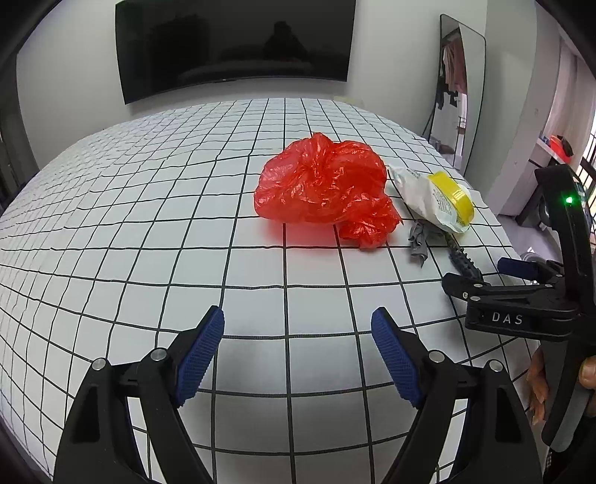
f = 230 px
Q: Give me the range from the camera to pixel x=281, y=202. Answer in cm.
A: 15.6 cm.
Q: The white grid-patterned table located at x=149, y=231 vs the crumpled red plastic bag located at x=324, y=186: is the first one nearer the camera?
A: No.
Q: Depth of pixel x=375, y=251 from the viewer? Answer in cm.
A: 19.3 cm.
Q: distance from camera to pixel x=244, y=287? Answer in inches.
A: 6.4 in.
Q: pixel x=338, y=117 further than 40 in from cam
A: No.
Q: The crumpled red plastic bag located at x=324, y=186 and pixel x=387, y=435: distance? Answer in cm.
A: 17.0 cm.
